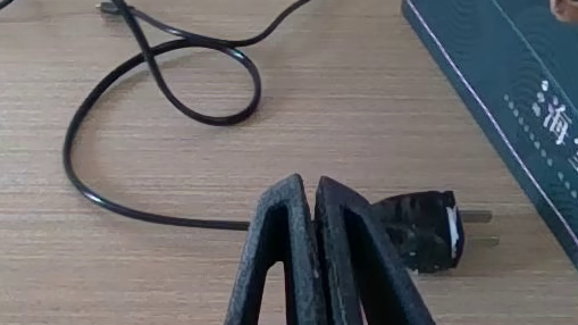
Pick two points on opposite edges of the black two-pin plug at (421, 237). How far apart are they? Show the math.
Real size ≈ 3.2 cm
Endpoints: (413, 192), (429, 273)
Apparent size = √((429 − 413)² + (273 − 192)²) = 83 px
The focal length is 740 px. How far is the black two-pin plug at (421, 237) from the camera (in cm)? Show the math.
Distance = focal length × real size ÷ apparent size = 740 × 3.2 ÷ 83 = 28.5 cm
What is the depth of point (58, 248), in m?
0.30
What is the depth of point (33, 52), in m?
0.39
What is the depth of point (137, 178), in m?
0.33
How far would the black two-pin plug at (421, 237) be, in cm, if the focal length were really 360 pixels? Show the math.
Distance = focal length × real size ÷ apparent size = 360 × 3.2 ÷ 83 = 13.9 cm
